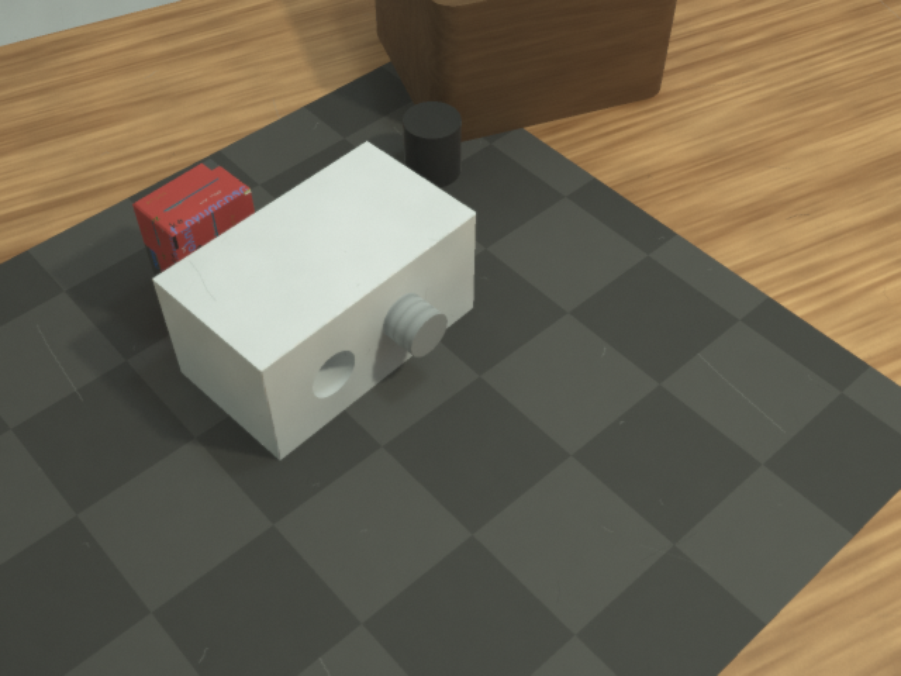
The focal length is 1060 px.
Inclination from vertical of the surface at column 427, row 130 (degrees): 89
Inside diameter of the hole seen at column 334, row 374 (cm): 2.2
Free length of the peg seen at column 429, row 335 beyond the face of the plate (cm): 1.6
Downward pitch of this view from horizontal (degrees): 50
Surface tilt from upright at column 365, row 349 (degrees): 0
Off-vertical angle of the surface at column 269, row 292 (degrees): 90
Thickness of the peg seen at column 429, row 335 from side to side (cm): 2.0
